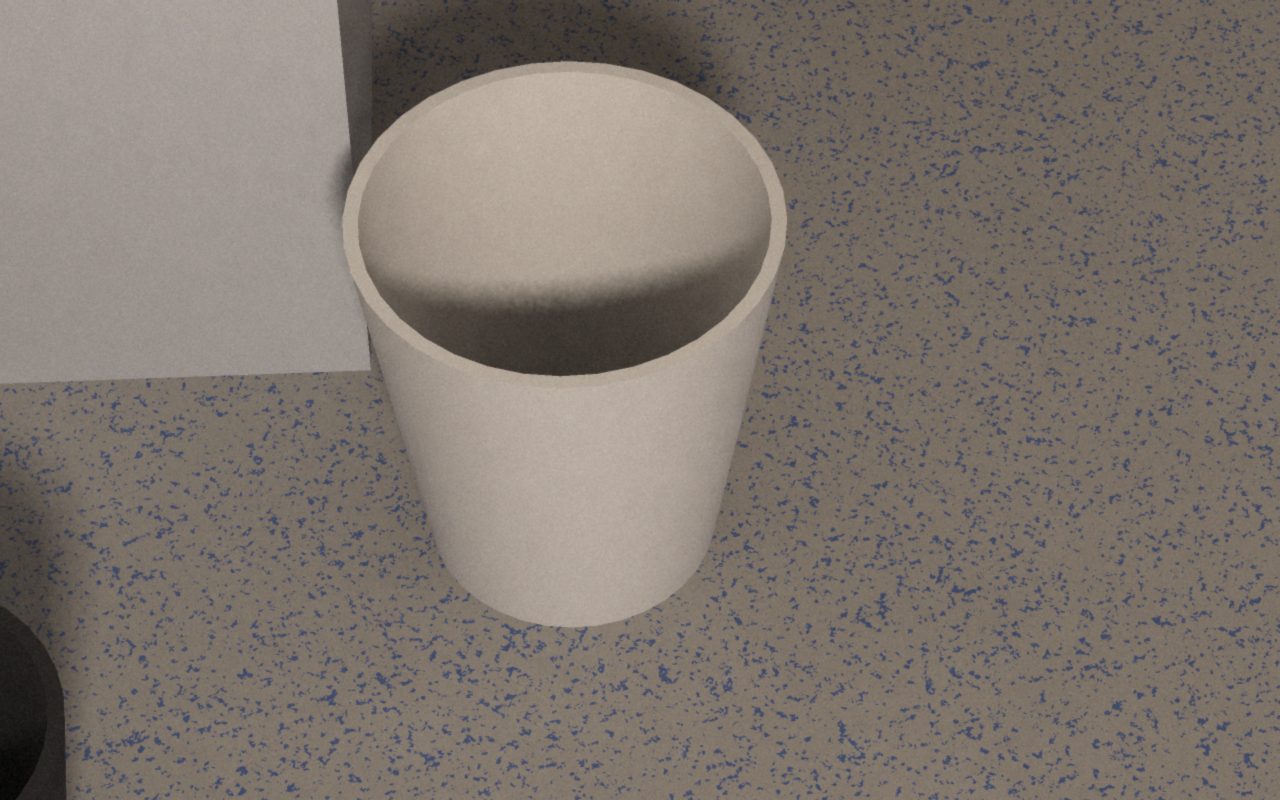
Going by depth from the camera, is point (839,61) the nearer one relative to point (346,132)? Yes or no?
No
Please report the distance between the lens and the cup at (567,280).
79.6 cm
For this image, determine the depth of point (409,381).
72.8 cm
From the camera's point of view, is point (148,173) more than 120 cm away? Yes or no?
No
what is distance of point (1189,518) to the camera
80.3 cm
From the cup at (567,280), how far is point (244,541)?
8.8 cm
